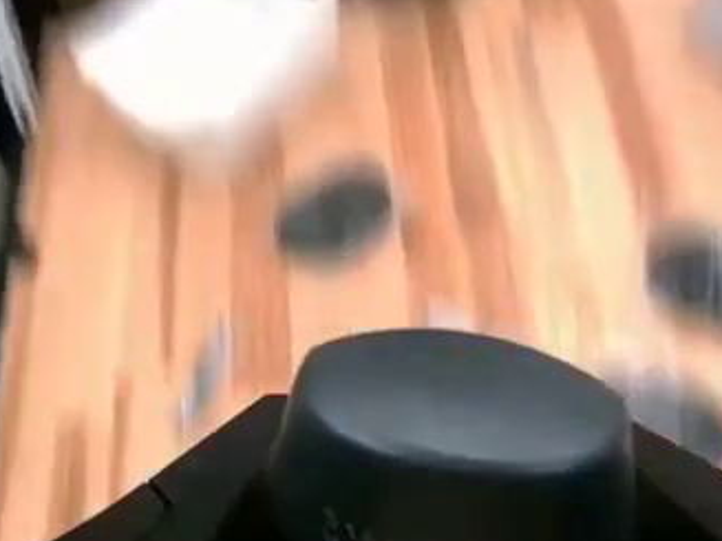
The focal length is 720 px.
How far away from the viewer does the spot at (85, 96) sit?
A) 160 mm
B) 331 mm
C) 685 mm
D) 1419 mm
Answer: C) 685 mm
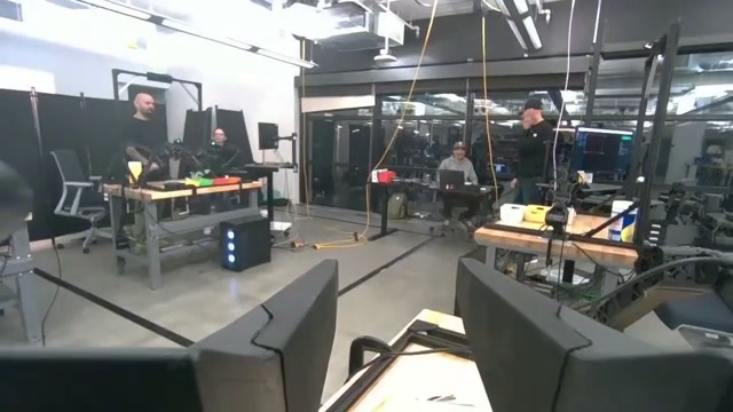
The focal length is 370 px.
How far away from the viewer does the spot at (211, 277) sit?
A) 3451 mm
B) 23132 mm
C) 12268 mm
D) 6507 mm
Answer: A) 3451 mm
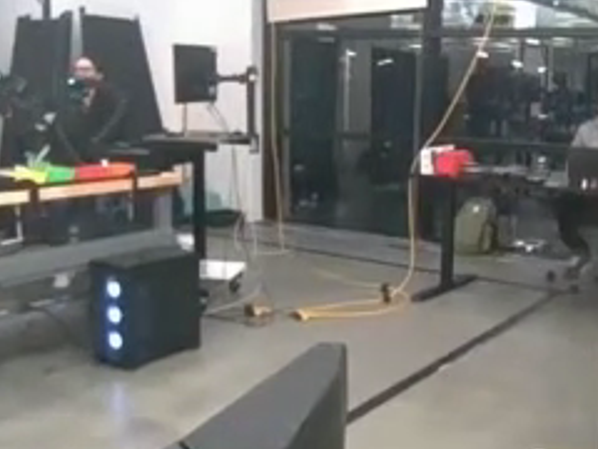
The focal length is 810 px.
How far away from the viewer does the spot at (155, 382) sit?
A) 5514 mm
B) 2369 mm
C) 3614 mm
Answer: C) 3614 mm
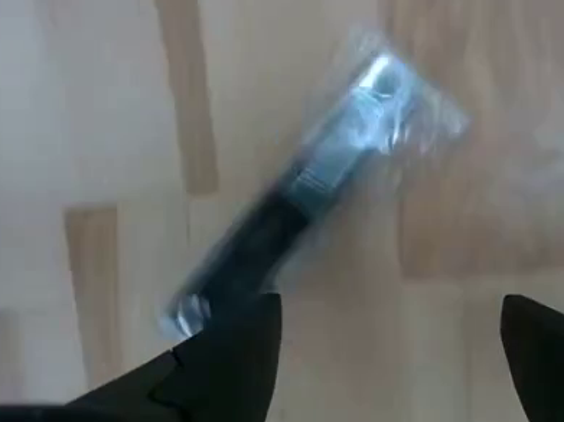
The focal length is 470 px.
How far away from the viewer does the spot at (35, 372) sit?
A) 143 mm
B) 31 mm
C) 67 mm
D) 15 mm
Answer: A) 143 mm
